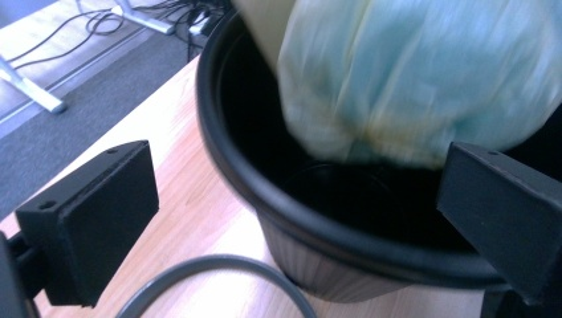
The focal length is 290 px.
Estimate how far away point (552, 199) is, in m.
0.06
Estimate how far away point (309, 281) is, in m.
0.28
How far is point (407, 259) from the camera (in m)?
0.11
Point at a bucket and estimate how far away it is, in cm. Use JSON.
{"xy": [362, 239], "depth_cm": 11.7}
